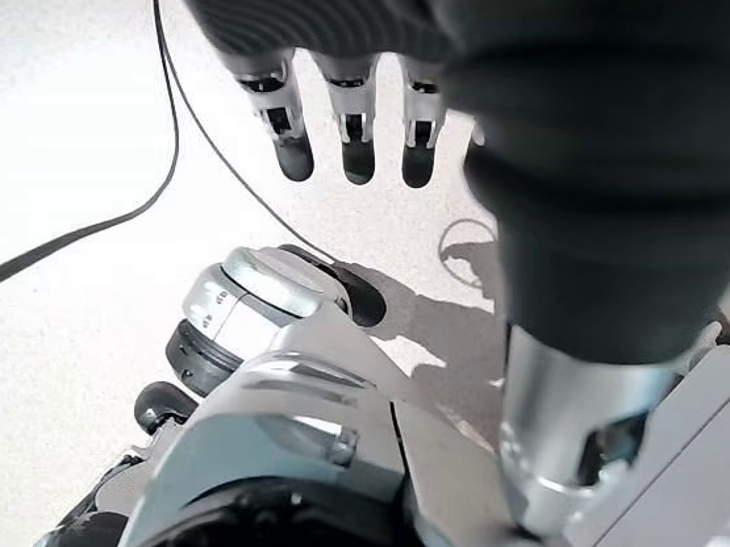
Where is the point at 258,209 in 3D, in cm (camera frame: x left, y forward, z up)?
(16.6, 64.7, 9.9)

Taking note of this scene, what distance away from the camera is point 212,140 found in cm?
62.8

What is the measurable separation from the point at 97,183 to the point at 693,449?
36.54 inches

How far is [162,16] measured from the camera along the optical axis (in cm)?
60.7

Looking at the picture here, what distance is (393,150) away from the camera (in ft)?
2.265

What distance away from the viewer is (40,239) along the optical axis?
0.607m

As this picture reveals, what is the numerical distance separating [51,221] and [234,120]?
0.975 ft

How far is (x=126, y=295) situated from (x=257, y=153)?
29.1 cm

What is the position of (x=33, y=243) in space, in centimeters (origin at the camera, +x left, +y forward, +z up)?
(47.2, 60.6, 4.1)

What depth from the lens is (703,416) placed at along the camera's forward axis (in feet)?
1.877

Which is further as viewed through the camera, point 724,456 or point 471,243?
point 471,243

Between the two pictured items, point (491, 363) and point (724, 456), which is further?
point (491, 363)

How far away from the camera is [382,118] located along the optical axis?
0.685 m

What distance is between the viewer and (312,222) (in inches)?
26.78

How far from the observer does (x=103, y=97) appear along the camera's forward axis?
0.607m

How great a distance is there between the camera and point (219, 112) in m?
0.626

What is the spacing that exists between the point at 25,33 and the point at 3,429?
56.2cm

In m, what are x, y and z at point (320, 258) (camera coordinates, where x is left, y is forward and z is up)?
(0.075, 0.684, 0.025)

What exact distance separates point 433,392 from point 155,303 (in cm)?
48.4

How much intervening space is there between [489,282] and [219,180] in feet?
1.571
